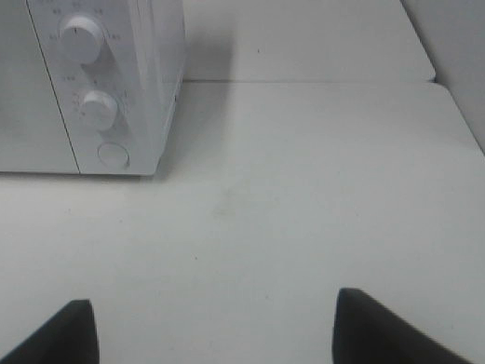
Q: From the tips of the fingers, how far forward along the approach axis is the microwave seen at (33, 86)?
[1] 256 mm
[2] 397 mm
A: 2
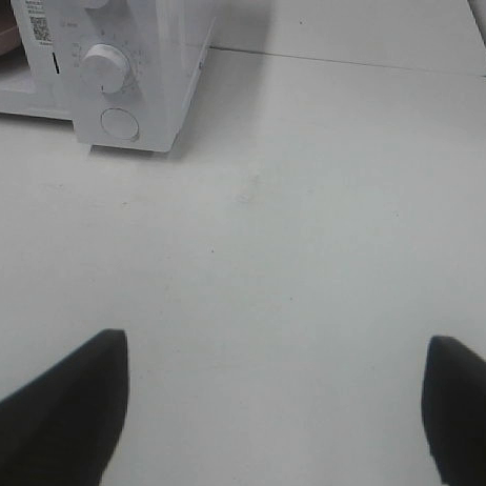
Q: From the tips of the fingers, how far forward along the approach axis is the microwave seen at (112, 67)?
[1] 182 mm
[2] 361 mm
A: 2
